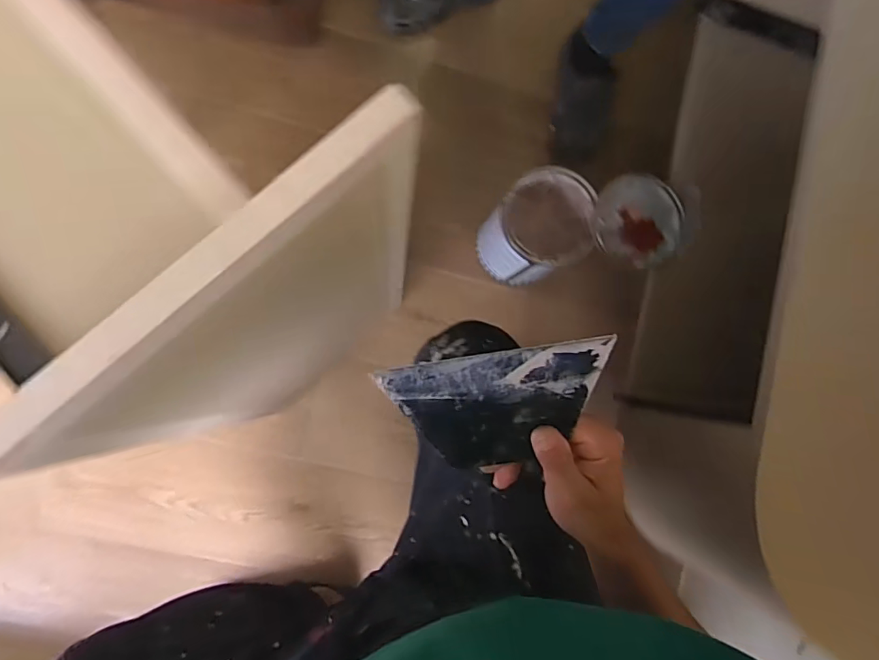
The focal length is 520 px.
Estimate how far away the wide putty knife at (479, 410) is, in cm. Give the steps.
Edges: (372, 377), (616, 341)
Physical size across the line of sight ≈ 16.3 cm
Apparent size = √((616 − 372)² + (377 − 341)²) = 247 px
Distance from the camera = focal length × physical size ÷ apparent size = 520 × 16.3 ÷ 247 = 34.3 cm
